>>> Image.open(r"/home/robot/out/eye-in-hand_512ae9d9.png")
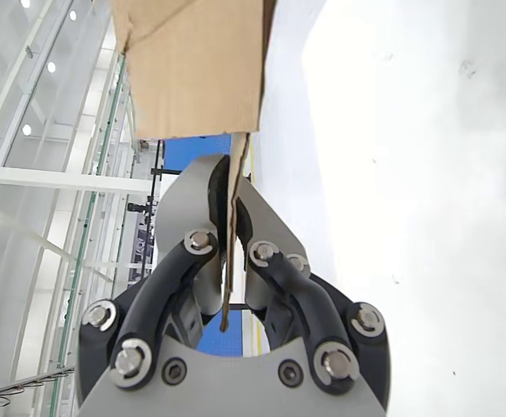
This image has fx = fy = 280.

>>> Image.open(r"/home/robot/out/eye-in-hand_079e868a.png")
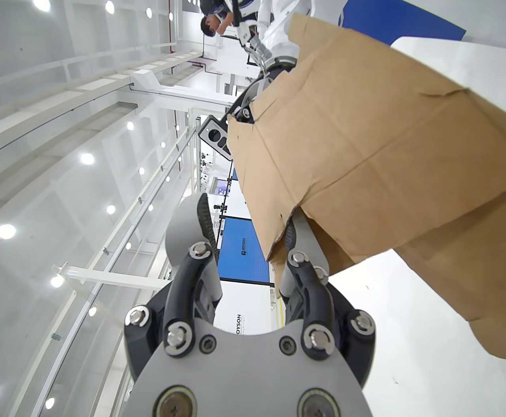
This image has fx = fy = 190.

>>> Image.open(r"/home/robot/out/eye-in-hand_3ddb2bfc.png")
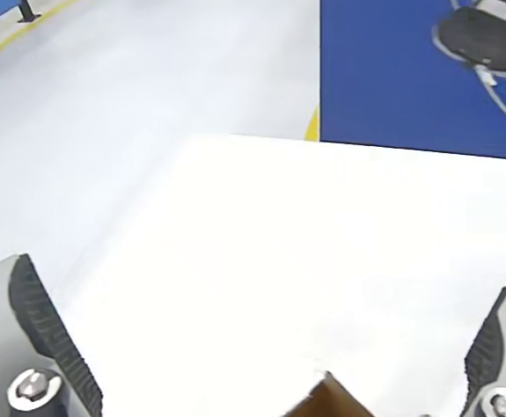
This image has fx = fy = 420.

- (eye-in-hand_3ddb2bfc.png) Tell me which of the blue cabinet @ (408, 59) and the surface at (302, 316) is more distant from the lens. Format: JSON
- {"answer": "blue cabinet @ (408, 59)"}
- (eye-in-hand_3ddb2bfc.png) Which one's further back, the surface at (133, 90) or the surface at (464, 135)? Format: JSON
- {"answer": "surface at (133, 90)"}
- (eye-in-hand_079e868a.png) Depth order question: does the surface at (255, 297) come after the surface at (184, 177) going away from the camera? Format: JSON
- {"answer": false}
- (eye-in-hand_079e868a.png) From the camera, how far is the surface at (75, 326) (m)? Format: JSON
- {"answer_m": 2.92}
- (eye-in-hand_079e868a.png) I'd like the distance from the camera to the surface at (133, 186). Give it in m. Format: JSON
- {"answer_m": 5.17}
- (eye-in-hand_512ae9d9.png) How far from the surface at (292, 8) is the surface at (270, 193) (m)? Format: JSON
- {"answer_m": 1.74}
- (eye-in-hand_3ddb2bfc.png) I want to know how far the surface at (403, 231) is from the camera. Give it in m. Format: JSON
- {"answer_m": 0.55}
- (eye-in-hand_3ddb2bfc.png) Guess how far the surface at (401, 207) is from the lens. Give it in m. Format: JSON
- {"answer_m": 0.59}
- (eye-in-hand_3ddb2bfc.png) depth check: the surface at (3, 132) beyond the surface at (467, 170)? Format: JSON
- {"answer": true}
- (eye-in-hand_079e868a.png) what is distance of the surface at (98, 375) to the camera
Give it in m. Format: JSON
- {"answer_m": 4.10}
